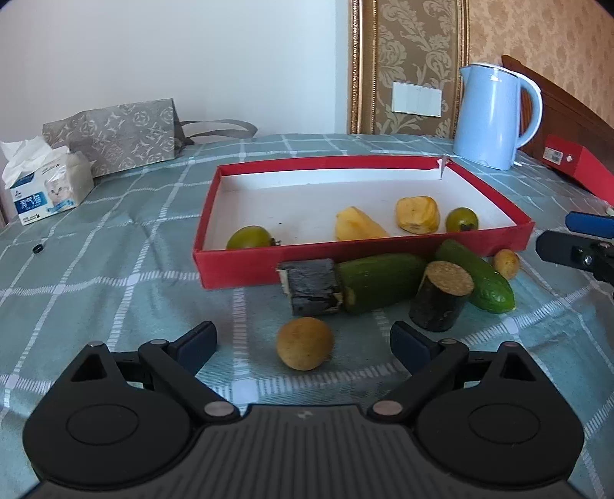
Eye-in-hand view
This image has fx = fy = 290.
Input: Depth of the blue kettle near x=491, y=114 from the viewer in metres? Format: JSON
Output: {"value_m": 0.458}
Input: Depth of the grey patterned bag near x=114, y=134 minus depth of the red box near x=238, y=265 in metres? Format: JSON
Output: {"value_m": 0.216}
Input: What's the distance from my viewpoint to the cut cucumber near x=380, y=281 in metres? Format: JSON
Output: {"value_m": 0.169}
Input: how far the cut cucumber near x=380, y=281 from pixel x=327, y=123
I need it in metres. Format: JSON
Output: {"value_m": 0.736}
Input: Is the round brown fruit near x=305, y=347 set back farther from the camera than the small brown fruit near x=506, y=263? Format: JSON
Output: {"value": false}
